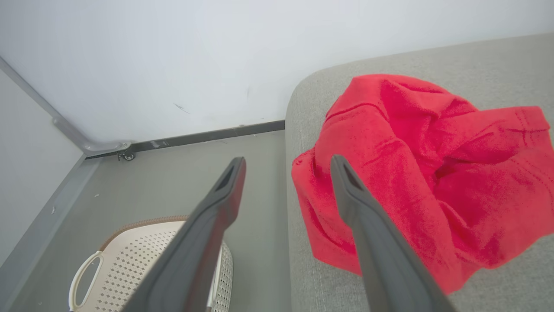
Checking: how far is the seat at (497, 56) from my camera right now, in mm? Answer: 329 millimetres
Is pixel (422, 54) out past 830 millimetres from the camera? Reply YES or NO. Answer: NO
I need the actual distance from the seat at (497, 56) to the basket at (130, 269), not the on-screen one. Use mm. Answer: 888 millimetres
